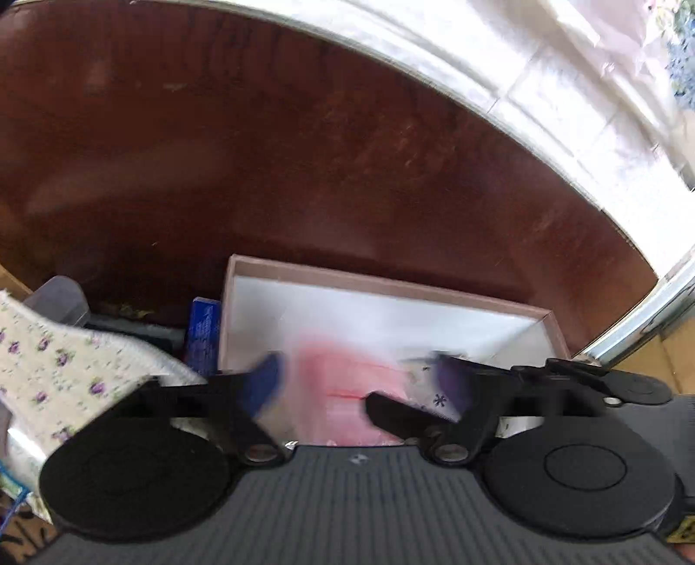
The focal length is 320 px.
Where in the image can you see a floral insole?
[65,370]

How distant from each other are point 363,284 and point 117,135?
18.8cm

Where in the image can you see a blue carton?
(201, 330)

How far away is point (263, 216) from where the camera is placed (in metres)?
0.196

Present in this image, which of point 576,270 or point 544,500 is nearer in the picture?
point 544,500

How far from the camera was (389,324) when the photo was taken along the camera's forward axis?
266 mm

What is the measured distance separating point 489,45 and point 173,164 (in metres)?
0.203

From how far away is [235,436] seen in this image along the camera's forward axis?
0.066 meters

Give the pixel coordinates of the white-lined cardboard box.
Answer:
[391, 283]

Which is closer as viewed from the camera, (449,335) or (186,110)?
(186,110)

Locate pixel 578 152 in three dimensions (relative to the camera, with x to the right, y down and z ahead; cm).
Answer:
(19.6, -12.1, 22.1)

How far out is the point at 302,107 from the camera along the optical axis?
0.487 feet

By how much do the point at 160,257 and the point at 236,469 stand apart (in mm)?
194

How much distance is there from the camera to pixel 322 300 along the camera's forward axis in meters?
0.229

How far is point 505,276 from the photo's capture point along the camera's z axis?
297 millimetres

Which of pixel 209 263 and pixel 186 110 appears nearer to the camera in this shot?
pixel 186 110

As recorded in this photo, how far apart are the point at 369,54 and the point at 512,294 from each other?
0.918ft

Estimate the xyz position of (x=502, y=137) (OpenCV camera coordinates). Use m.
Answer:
(0.095, -0.099, 0.181)

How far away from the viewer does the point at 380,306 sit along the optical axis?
0.810ft

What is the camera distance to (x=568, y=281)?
0.332 m

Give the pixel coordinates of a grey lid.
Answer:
(57, 299)
